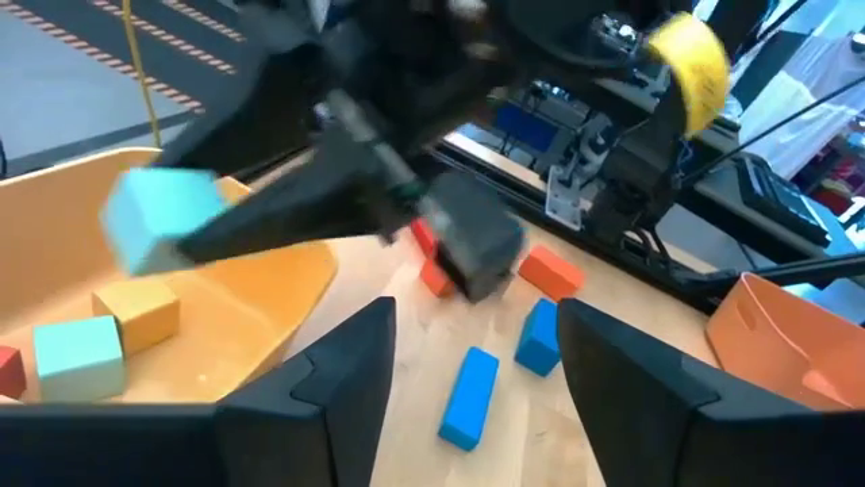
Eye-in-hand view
To close up the packing gap between the gripper and the teal cube at [76, 345], which direction should the teal cube at [76, 345] be pushed, as seen from the camera, left or right?
right
To drag a selection box from the center of the light blue cube at [166, 200] to the center of the teal cube at [76, 345] in top-origin pixel coordinates, would the y displacement be negative or positive?
positive
